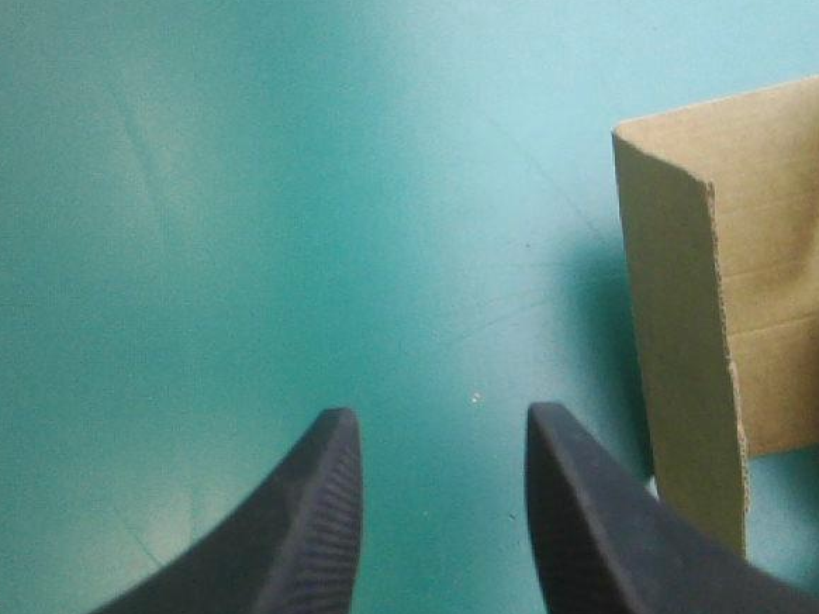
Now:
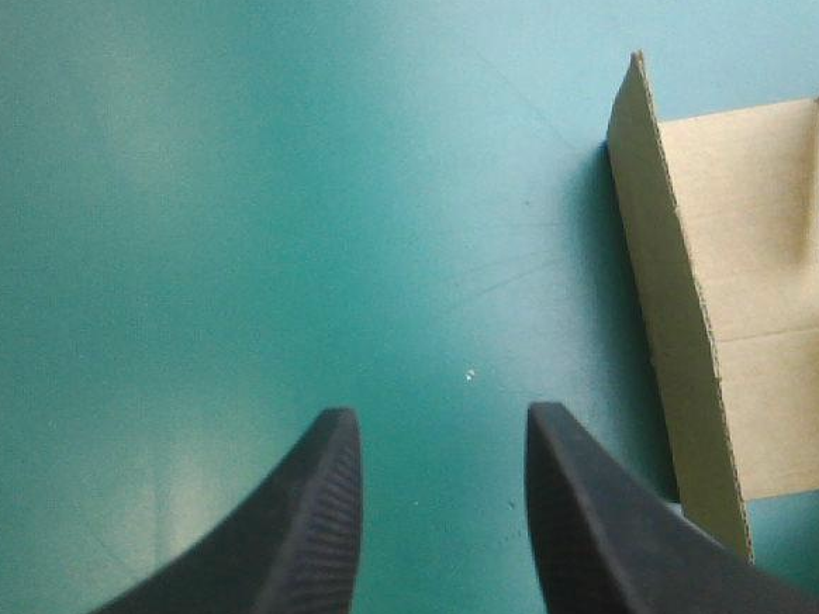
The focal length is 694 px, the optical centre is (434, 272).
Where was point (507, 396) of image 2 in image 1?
[508, 418]
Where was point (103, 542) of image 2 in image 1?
[138, 543]
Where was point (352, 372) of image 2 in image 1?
[369, 392]
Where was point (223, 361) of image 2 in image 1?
[253, 380]
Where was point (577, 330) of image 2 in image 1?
[572, 359]
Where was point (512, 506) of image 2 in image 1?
[511, 518]
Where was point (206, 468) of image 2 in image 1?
[234, 476]
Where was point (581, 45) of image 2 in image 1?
[578, 109]
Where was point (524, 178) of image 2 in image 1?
[526, 223]
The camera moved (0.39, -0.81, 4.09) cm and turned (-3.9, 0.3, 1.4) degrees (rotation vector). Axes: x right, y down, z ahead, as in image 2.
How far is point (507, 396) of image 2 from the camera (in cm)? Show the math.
In image 1: (508, 418)
Lens distortion: small
With the camera's turn undone = (508, 418) rotated by (3.9, -0.3, -1.4) degrees = (506, 367)
Parallax in y = 367 - 396 = -29 px
Pixels from centre = 367 - 272 = 95 px
Depth = (focal length * move down - pixels from centre * move ahead) / parallax = (694 * (-0.81) - 95 * 4.09) / (-29) = (-562.14 - 388.55) / (-29) = -950.69 / (-29) = 32.8 cm
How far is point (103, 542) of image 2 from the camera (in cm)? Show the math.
In image 1: (138, 543)
Lens distortion: small
With the camera's turn undone = (138, 543) rotated by (3.9, -0.3, -1.4) degrees = (147, 497)
Parallax in y = 497 - 542 = -45 px
Pixels from centre = 497 - 272 = 225 px
Depth = (focal length * move down - pixels from centre * move ahead) / parallax = (694 * (-0.81) - 225 * 4.09) / (-45) = (-562.14 - 920.25) / (-45) = -1482.39 / (-45) = 32.9 cm
